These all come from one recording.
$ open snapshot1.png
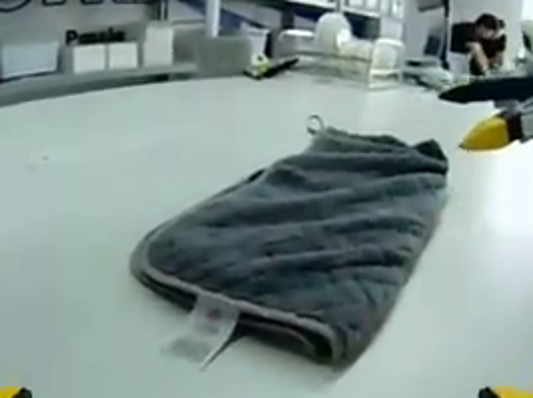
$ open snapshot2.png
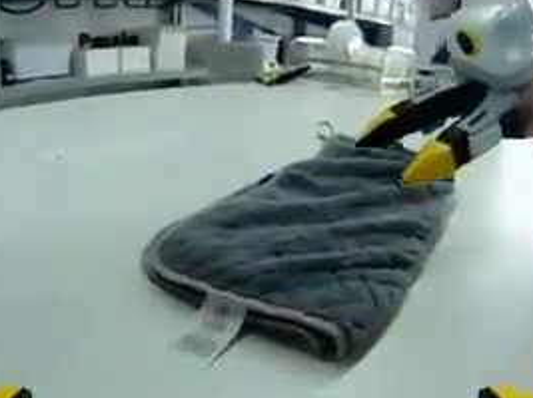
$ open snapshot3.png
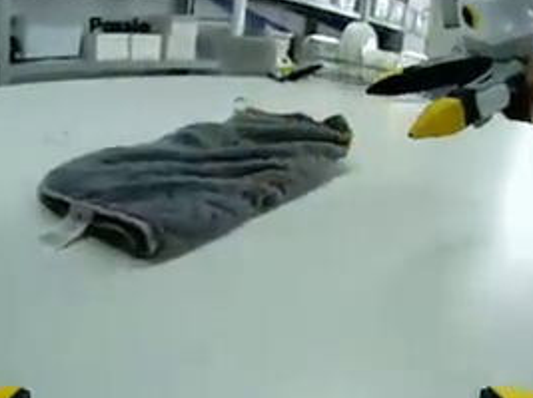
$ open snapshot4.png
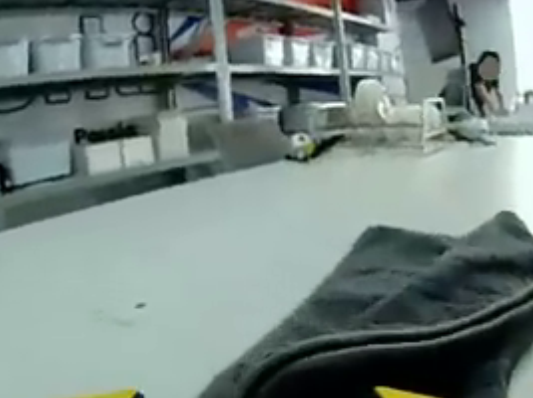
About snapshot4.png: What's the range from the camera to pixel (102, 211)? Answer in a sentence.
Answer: Its depth is about 911mm.
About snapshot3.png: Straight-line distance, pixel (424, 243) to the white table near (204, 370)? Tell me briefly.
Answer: About 235mm apart.
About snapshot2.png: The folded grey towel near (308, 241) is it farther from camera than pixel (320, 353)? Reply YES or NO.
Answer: YES.
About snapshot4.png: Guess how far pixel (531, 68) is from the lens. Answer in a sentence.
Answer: It's about 4970mm away.
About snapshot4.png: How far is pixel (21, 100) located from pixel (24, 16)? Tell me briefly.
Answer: 563mm
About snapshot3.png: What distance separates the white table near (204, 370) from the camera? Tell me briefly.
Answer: 186mm.
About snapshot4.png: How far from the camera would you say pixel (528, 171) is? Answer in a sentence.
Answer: The depth is 883mm.
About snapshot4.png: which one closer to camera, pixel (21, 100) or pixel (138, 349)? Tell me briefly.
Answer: Pixel (138, 349).
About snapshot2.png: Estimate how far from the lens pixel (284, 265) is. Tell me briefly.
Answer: Roughly 267mm.
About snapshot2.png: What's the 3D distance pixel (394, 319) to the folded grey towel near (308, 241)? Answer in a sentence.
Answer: It's about 84mm.
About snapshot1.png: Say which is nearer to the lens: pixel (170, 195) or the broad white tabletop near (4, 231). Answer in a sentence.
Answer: The broad white tabletop near (4, 231) sits closer.
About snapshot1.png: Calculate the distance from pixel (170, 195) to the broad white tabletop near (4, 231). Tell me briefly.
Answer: Looks like 169mm.
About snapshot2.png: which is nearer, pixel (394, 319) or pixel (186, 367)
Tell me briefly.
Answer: Going with pixel (186, 367).
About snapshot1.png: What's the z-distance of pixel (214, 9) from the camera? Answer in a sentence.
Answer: I'd estimate 2595mm.
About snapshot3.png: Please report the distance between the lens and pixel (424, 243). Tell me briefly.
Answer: About 347mm from the camera.
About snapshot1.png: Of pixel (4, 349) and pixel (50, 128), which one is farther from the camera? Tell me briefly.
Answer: Pixel (50, 128).
